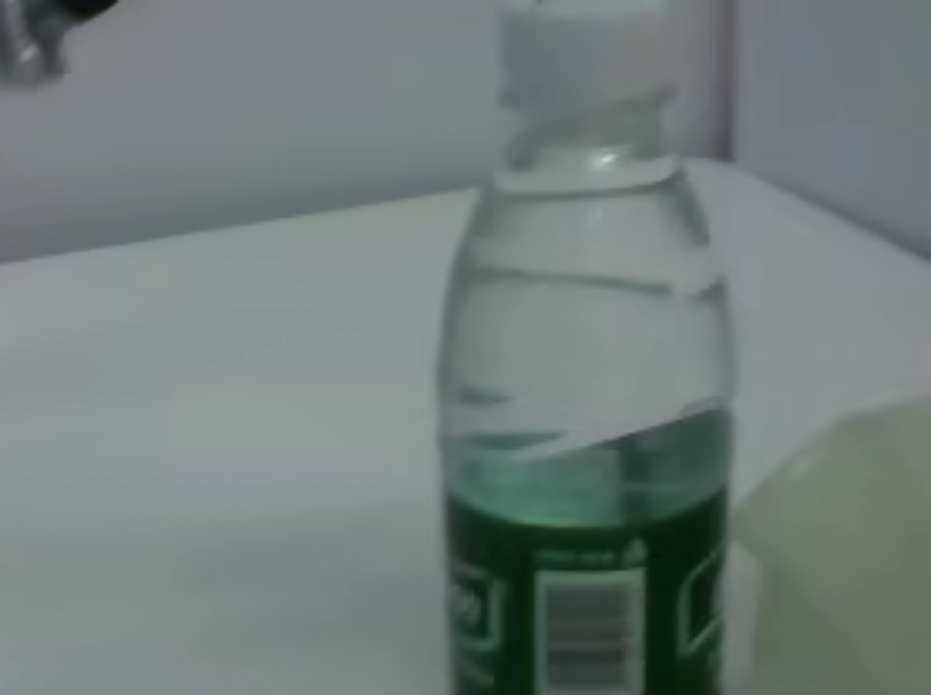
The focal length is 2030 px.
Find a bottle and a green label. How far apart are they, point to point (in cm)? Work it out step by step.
Bottle: pixel (583, 354), depth ≈ 38.5 cm
Green label: pixel (583, 629), depth ≈ 40.2 cm
Offset across the image ≈ 5.3 cm
Depth offset = 40.2 − 38.5 = 1.7 cm
Total distance = √(offset across the image² + depth offset²) = √(5.3² + 1.7²) = 5.6 cm
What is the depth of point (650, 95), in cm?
37.7
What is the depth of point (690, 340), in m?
0.39
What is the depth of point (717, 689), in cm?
42.5
